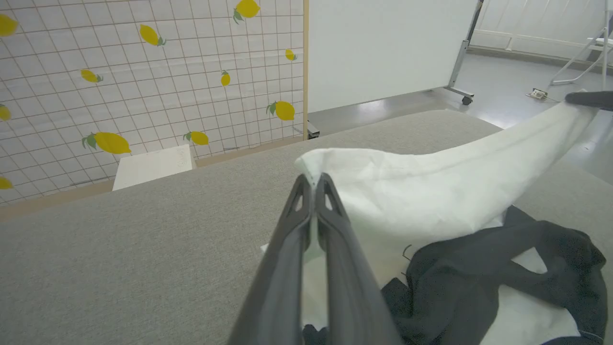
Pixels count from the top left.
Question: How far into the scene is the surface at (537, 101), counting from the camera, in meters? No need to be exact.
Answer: 1.59

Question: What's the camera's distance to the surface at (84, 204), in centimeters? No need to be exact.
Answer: 35

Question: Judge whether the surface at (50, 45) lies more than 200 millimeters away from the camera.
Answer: Yes.

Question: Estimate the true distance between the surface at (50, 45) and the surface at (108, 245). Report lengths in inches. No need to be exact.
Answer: 25

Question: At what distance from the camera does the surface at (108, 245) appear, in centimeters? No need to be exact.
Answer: 28

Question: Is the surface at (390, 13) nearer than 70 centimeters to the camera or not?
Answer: No.

